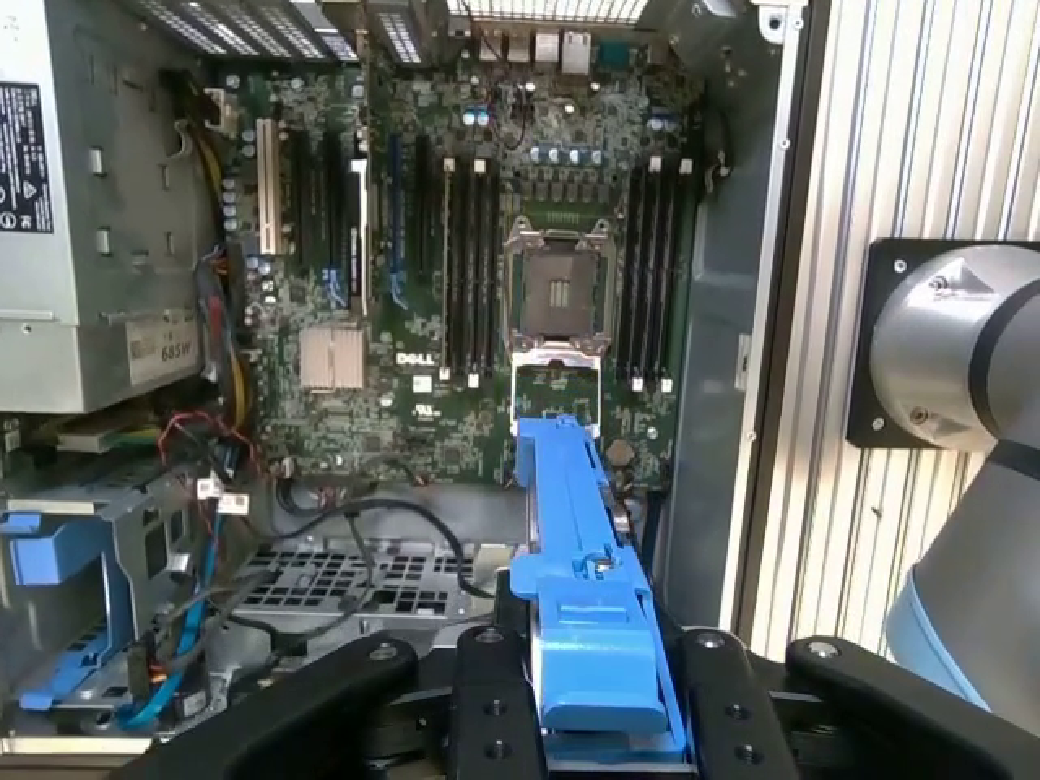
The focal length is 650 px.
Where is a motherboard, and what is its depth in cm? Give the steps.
Pixel: (460, 236)
Endpoints: (242, 266), (689, 266)
Size in pixels = 689 - 242 = 447 px
Physical size ≈ 31.2 cm
Distance from the camera = focal length · physical size / size in pixels = 650 · 31.2 / 447 = 45.4 cm
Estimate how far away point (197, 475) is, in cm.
42.8
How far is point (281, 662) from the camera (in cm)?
41.7
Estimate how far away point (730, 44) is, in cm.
33.0
